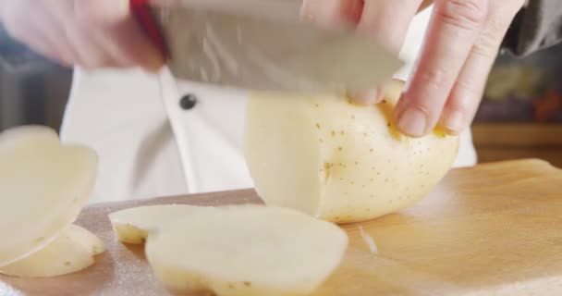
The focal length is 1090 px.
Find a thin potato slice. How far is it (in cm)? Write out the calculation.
Position in the image: (147, 220)
Edges: (113, 229), (212, 207)
Span in pixels = √((212 − 113)² + (229 − 207)²) = 101 px
True span ≈ 4.0 cm
Distance from the camera = focal length × true span ÷ span in pixels = 1090 × 4.0 ÷ 101 = 43.2 cm
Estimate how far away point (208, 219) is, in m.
0.396
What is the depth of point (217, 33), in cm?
39.6
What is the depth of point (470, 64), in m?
0.443
